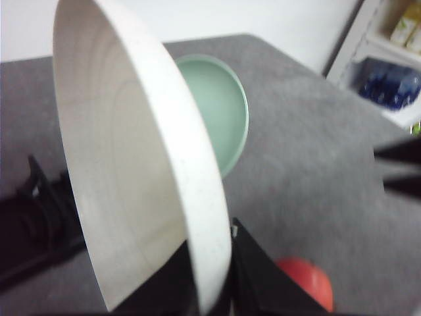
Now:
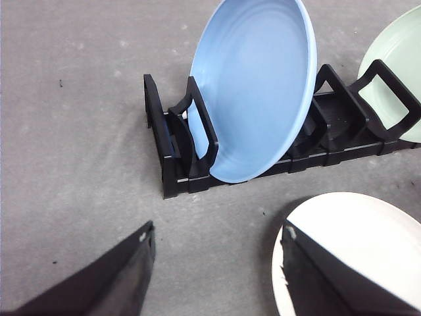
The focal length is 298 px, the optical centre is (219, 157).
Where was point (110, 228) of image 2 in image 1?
out of view
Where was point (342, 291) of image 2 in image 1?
on the gripper
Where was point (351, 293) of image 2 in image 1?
on the gripper
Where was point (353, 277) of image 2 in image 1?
on the gripper
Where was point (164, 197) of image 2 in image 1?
out of view
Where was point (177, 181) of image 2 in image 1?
out of view
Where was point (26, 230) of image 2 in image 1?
out of view
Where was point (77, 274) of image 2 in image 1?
on the gripper
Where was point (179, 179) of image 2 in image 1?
out of view
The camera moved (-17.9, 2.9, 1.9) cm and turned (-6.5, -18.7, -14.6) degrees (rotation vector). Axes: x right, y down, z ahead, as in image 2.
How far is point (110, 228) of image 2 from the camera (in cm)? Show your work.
Match in image 1: out of view, so can't triangulate
Depth ≈ 31.3 cm
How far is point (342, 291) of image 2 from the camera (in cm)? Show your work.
Match in image 1: it moves with the camera, so can't triangulate
Depth ≈ 7.7 cm
